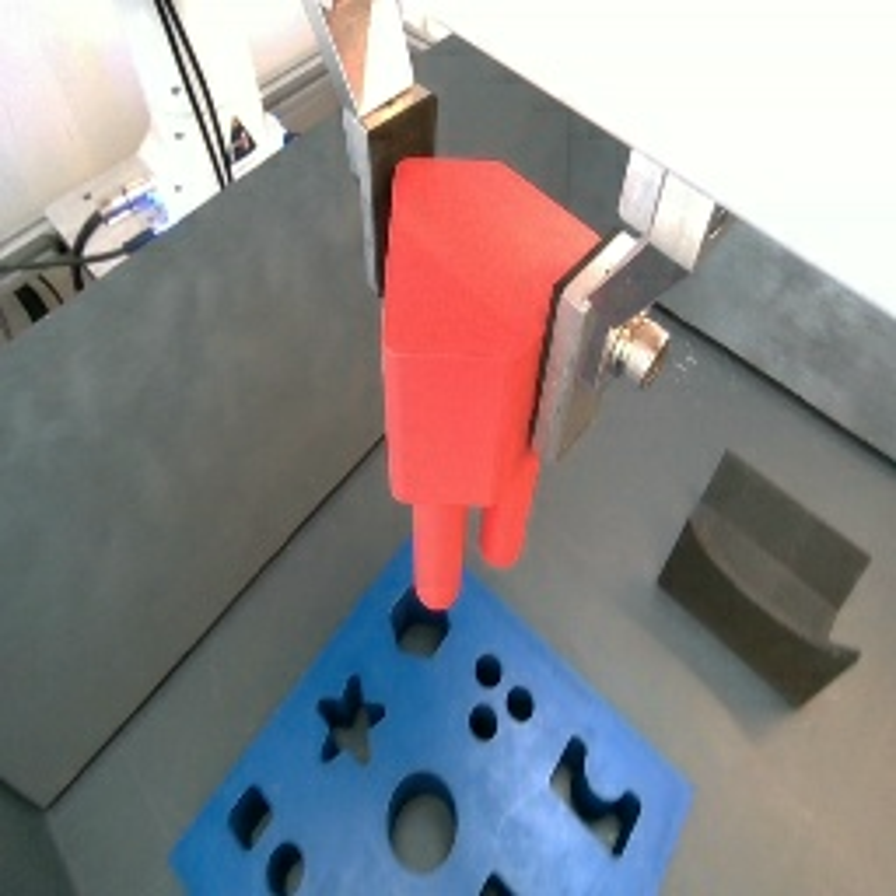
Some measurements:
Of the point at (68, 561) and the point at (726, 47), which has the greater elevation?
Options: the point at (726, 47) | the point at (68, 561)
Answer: the point at (726, 47)
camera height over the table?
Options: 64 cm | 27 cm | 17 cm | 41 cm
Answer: 41 cm
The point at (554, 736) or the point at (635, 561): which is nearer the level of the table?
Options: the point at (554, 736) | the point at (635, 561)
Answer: the point at (635, 561)
